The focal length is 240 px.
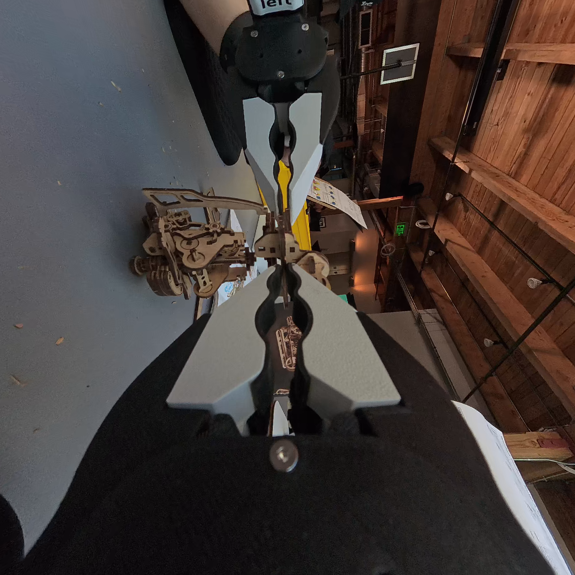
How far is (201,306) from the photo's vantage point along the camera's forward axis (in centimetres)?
23.9

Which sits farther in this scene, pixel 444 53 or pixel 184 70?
pixel 444 53

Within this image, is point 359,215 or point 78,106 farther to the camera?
point 359,215

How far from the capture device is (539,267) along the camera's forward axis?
9.227 feet

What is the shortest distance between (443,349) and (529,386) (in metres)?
1.56

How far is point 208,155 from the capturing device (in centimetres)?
30.5

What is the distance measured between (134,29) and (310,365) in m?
0.29

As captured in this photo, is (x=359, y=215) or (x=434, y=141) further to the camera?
(x=434, y=141)

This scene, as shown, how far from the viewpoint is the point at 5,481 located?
0.292 ft

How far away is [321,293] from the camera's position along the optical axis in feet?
0.35

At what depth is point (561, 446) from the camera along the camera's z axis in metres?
2.15

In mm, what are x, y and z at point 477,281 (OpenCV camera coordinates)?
(2824, -82, 3590)

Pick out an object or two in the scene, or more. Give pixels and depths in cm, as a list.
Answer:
- sub-assembly (275, 246): 15.0 cm

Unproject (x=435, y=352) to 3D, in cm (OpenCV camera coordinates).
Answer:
(278.6, 121.1, 452.8)

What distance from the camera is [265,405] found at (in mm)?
79

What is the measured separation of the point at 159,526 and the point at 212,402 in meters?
0.03

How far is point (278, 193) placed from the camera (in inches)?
7.32
